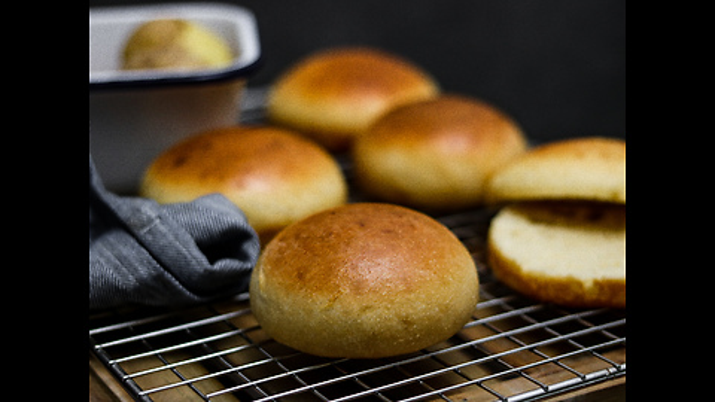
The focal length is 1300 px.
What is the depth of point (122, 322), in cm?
64.7
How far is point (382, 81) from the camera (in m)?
0.890
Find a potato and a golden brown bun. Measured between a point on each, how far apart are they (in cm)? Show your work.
Potato: pixel (175, 46), depth ≈ 78.8 cm
Golden brown bun: pixel (364, 282), depth ≈ 59.0 cm
Offset in the image plane ≈ 17.3 cm
Depth offset = 78.8 − 59.0 = 19.8 cm
Distance = √(offset in the image plane² + depth offset²) = √(17.3² + 19.8²) = 26.3 cm
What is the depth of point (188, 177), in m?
0.716
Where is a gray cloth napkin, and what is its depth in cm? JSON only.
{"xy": [166, 249], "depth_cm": 64.1}
